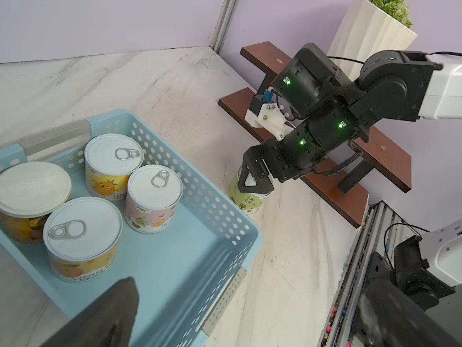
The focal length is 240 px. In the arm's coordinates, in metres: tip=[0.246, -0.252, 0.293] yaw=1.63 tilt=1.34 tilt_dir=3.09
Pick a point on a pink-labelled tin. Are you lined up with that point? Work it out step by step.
Pink-labelled tin: at (155, 185)
Going straight down, the gripper lands: below the image
Gap right in the image ~ -0.064 m
Gap up in the image ~ 0.200 m
Image right, in the arm's axes = (cos(yaw), sin(yaw)) = (cos(1.63), sin(1.63)) = (-0.059, 0.998)
Image up, in the arm's axes = (-sin(yaw), cos(yaw)) = (-0.998, -0.059)
Move = gap right * image right + gap up * image up = -0.064 * (-0.059, 0.998) + 0.200 * (-0.998, -0.059) = (-0.196, -0.076) m
Target = tip + move = (0.246, -0.252) + (-0.196, -0.076) = (0.050, -0.328) m
Length of the move = sqrt((-0.196)**2 + (-0.076)**2) = 0.210 m
Lined up (within 0.02 m)? 0.210 >= 0.02, so no
